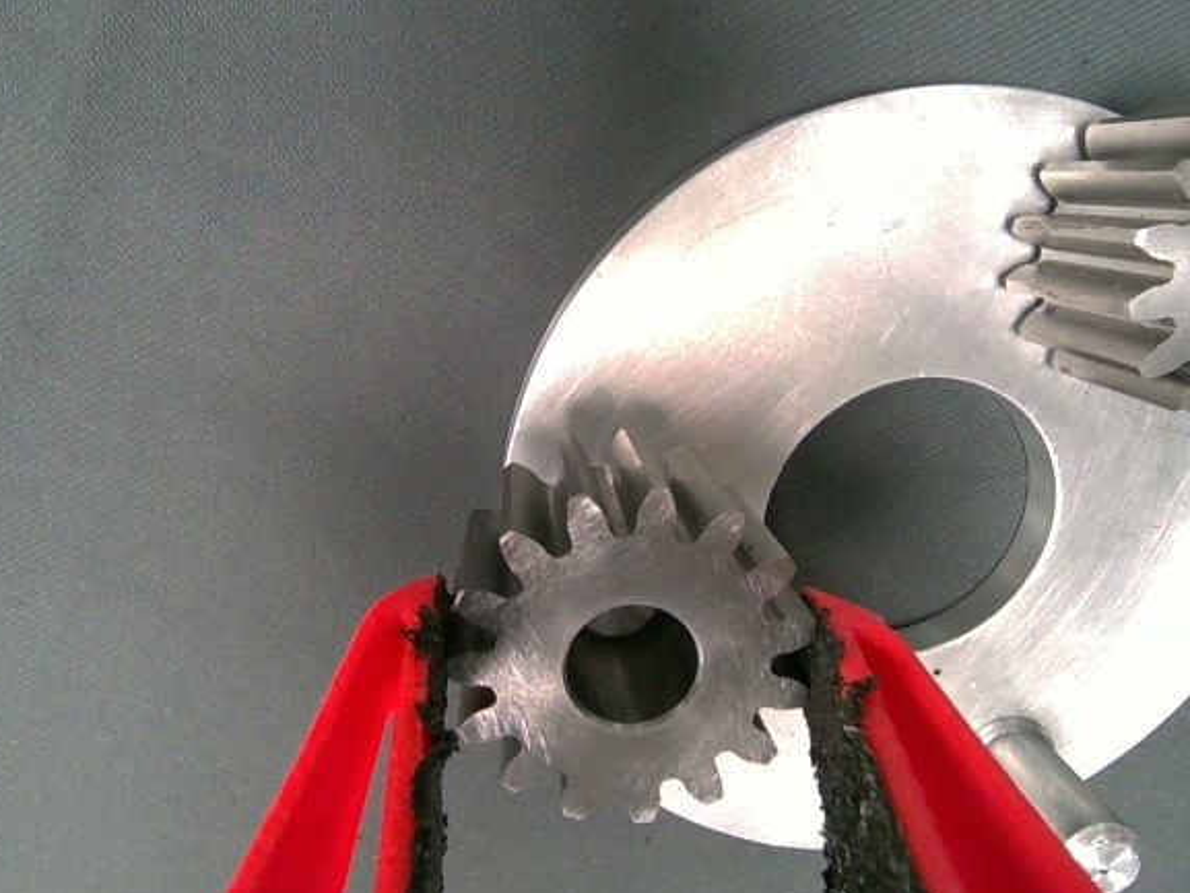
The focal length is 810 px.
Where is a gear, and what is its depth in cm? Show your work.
Position in the image: (642, 632)
Edge pixels: (563, 797), (704, 472)
Size in pixels = sqrt((704 - 563)^2 + (797 - 472)^2) = 354 px
Actual size: about 4.1 cm
Depth = focal length * actual size / size in pixels = 810 * 4.1 / 354 = 9.4 cm
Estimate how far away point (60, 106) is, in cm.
11.4
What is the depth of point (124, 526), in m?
0.131
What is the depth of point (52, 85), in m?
0.113
